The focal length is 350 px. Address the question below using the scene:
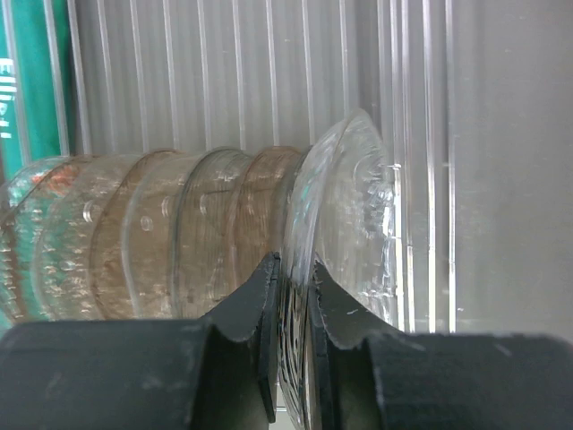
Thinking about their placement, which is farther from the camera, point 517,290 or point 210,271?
point 517,290

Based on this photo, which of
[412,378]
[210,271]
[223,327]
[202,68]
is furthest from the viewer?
[202,68]

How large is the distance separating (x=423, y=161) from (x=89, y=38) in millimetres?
338

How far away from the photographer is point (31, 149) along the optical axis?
1.018 feet

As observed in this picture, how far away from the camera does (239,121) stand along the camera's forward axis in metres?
0.33

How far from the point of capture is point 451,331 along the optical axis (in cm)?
3.3

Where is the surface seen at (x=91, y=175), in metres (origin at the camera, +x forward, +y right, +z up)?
(0.234, -0.134, 0.027)

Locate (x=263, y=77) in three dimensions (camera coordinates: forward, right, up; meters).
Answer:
(0.320, -0.025, 0.127)

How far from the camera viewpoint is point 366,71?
0.31m

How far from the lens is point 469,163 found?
0.31 m

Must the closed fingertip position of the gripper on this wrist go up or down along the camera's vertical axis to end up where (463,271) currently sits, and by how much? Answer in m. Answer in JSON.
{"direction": "down", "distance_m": 0.032}

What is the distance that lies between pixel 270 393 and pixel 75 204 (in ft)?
0.63

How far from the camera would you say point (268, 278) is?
111 millimetres

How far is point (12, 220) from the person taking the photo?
223 millimetres

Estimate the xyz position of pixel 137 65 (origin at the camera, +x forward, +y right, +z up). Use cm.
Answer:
(33.2, -14.7, 14.3)

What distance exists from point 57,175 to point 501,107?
354mm

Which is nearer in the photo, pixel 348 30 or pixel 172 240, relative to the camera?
pixel 172 240

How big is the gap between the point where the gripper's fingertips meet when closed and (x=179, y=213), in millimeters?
87

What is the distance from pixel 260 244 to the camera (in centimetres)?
19.5

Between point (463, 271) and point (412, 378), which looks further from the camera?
point (463, 271)

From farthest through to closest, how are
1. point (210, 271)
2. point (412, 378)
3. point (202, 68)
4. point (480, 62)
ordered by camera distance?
point (202, 68)
point (480, 62)
point (210, 271)
point (412, 378)

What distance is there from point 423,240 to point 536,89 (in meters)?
0.16

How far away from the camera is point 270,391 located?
3.56 inches

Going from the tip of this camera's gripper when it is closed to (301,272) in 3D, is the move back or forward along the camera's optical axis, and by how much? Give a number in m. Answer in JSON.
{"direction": "back", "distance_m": 0.024}

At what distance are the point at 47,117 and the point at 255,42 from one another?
0.20 metres

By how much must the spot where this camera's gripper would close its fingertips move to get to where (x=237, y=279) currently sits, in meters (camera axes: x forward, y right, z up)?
(0.042, -0.030, -0.016)
